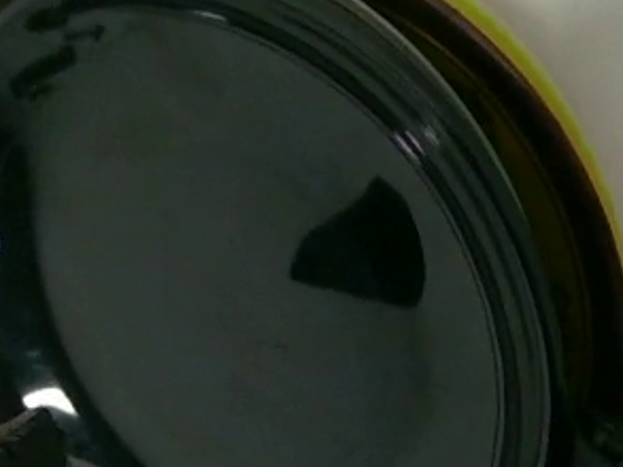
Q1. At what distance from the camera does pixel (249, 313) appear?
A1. approx. 17.4cm

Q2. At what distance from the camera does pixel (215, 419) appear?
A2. approx. 18.7cm

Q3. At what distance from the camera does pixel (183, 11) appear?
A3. approx. 14.5cm

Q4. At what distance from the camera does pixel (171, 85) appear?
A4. approx. 15.8cm

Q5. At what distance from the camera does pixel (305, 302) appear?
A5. approx. 16.5cm

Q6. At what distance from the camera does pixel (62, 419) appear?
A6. approx. 20.6cm

